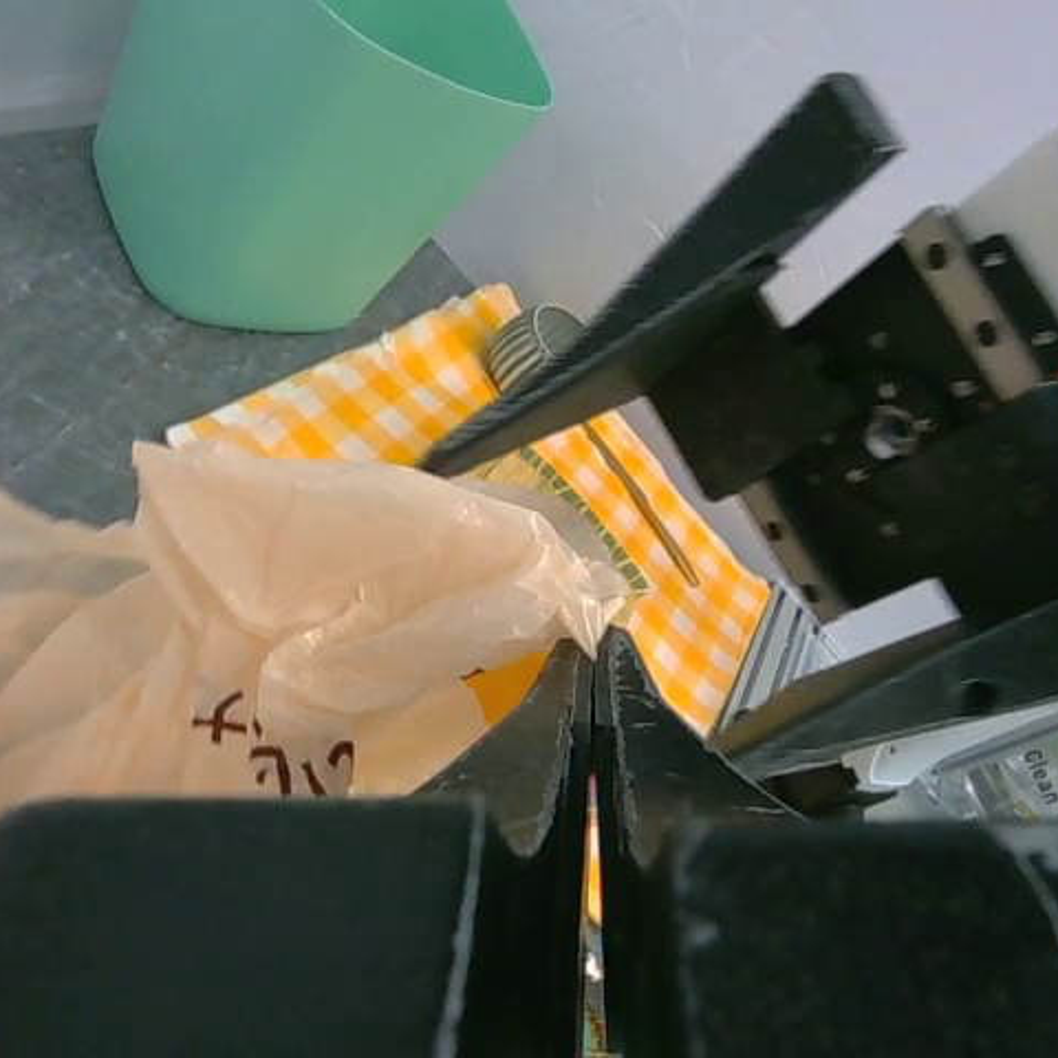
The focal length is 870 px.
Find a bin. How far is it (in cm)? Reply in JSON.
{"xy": [289, 142], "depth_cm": 49.9}
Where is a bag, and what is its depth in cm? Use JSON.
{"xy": [265, 618], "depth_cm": 17.2}
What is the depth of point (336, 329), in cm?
71.0
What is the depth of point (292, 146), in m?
0.50
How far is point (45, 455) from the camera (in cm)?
49.8
